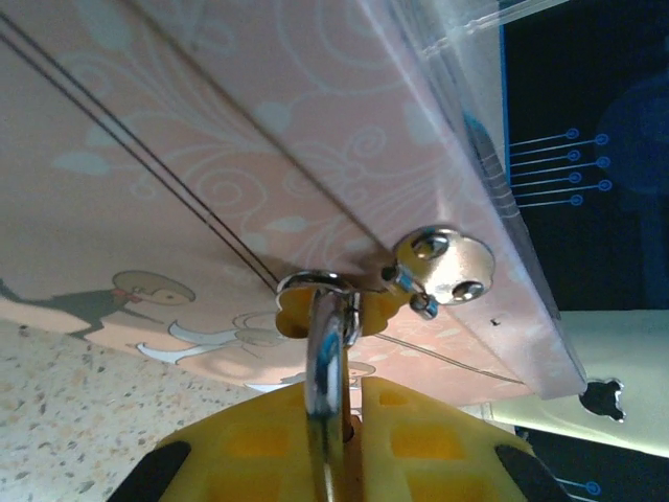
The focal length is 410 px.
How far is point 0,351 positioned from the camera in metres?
0.118

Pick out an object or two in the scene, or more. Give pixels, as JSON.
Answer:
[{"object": "shackle", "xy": [326, 356]}]

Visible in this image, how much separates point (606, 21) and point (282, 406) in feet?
2.692

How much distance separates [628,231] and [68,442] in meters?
0.704

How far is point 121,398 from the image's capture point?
145 millimetres

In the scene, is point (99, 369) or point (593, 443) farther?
point (593, 443)

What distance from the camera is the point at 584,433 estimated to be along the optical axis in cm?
44.0

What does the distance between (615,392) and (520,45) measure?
60.0 centimetres

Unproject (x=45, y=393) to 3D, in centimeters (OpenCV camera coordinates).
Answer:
(-9.1, 4.5, 12.6)

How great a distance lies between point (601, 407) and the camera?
421 mm

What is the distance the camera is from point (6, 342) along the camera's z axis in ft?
0.392

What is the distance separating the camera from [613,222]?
1.994ft

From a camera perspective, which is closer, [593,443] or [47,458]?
[47,458]

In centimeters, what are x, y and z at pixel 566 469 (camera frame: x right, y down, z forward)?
(34.5, 32.6, 60.0)

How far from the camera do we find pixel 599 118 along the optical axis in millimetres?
634

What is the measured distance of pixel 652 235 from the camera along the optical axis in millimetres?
578

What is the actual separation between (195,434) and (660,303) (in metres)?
0.693

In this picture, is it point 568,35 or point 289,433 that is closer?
point 289,433
